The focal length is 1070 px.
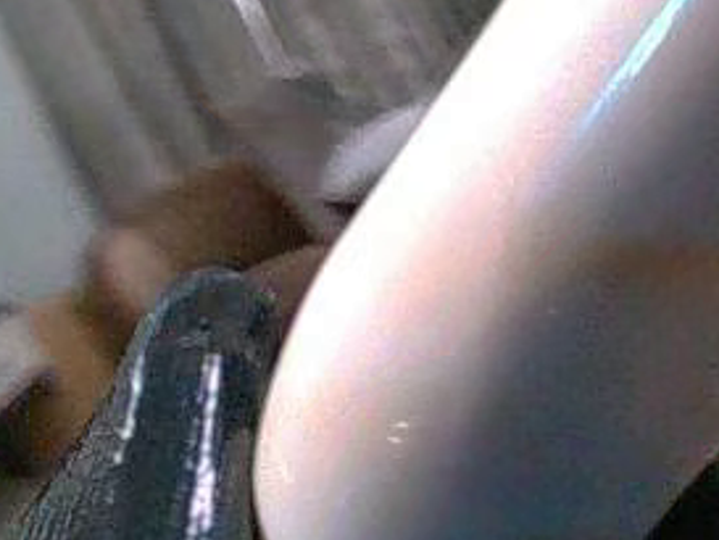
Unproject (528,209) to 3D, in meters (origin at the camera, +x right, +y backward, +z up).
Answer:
(0.009, -0.058, 0.003)

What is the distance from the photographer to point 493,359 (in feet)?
0.19

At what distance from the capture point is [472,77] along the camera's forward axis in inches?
2.44

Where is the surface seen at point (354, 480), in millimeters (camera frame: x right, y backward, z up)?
(0, -62, -12)

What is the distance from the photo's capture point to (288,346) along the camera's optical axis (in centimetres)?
6.6

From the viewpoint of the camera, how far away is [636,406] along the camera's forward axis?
0.06 m

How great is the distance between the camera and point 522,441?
0.06 meters

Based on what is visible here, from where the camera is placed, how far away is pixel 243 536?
6.2 centimetres

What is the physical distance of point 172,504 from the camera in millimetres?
60

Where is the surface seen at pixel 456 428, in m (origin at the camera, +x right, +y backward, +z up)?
(0.005, -0.060, -0.009)

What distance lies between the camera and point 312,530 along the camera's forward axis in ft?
0.21

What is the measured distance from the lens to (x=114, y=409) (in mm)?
67
